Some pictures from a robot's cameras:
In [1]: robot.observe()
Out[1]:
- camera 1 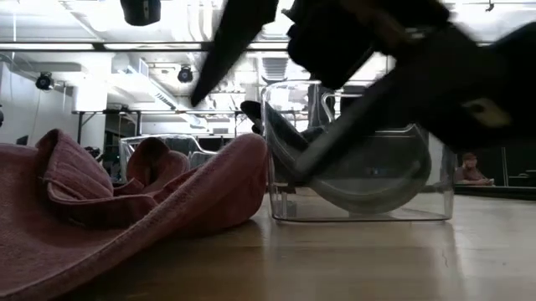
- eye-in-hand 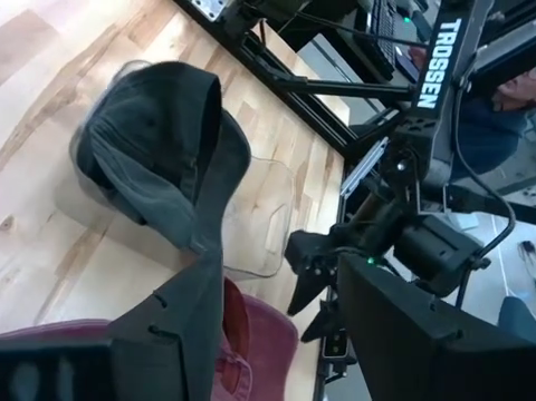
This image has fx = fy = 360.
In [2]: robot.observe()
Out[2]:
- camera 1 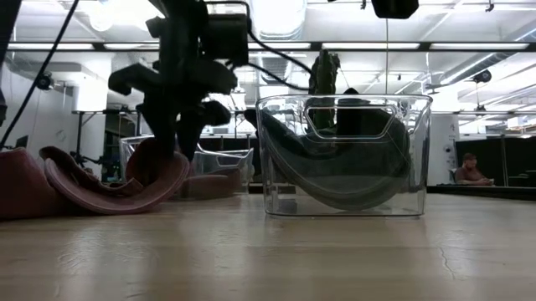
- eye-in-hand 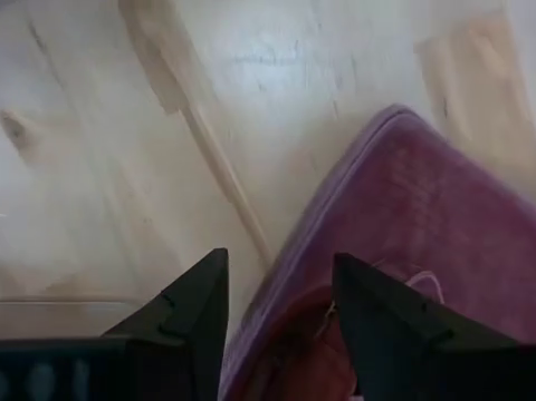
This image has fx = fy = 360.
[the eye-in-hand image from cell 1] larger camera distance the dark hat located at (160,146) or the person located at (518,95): The person.
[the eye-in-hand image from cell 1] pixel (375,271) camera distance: 9 centimeters.
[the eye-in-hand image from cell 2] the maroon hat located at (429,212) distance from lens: 19 centimeters.
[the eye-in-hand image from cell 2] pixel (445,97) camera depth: 18 centimeters.
